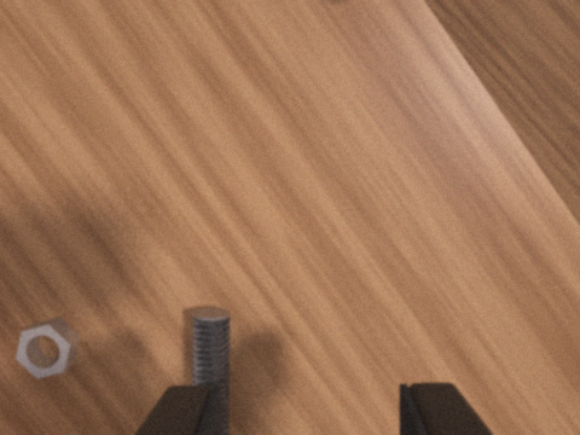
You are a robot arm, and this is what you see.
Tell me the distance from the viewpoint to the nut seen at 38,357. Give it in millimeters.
177
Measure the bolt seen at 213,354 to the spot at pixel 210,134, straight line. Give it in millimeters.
67
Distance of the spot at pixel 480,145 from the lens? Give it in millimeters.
169
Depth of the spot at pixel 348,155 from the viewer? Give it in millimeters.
170
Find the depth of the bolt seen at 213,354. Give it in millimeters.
163
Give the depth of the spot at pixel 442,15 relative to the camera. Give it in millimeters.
164
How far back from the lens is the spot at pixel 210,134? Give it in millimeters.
170
